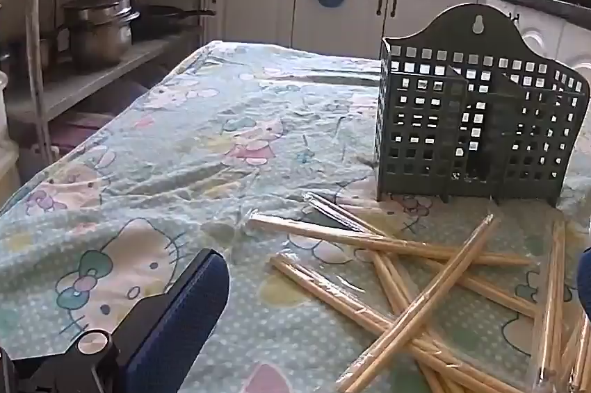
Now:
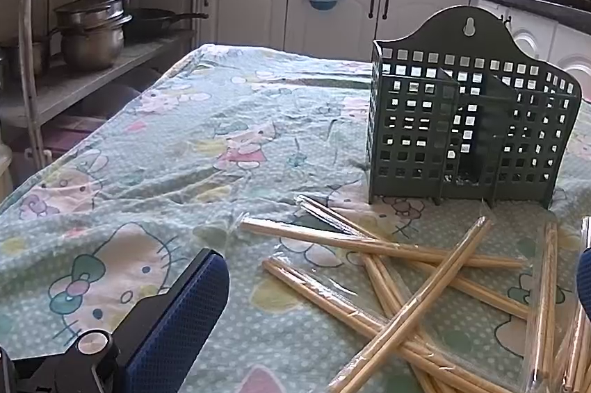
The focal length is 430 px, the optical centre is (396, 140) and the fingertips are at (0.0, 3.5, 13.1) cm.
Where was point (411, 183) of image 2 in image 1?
[420, 180]
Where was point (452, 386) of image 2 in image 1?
[459, 383]
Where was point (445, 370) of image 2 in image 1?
[452, 367]
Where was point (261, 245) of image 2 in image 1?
[269, 241]
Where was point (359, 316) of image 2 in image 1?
[366, 313]
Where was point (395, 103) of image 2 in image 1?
[404, 101]
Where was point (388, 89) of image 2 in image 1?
[396, 87]
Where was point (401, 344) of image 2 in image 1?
[409, 341]
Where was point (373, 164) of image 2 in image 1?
[381, 161]
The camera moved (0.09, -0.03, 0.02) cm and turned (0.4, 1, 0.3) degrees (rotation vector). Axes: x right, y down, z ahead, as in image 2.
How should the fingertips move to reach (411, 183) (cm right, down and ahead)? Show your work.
Match in image 1: (420, 180)
Lens distortion: small
Corrected for the turn = (420, 180) rotated by (-0.4, -1, -0.3) degrees = (413, 183)
Parallax in x = 413 - 411 = 2 px, too small to triangulate
Estimated depth: about 36.0 cm
Right of the camera = (x - centre x) * depth / focal length = (411 - 396) * 36.0 / 430 = 1.3 cm
Down from the camera = (y - centre y) * depth / focal length = (183 - 140) * 36.0 / 430 = 3.6 cm
Offset = (right, down, depth) - fingertips = (1.3, 3.6, 36.0) - (0.0, 3.5, 13.1) = (1.3, 0.1, 22.9) cm
Between the fingers? no
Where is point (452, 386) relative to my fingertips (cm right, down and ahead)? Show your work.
Match in image 1: (459, 383)
Lens distortion: too large to triangulate
Estimated depth: about 18.1 cm
Right of the camera: about 2.7 cm
Down from the camera: about 11.8 cm
Offset = (right, down, depth) - fingertips = (2.7, 11.8, 18.1) - (0.0, 3.5, 13.1) = (2.7, 8.3, 5.0) cm
Between the fingers? no
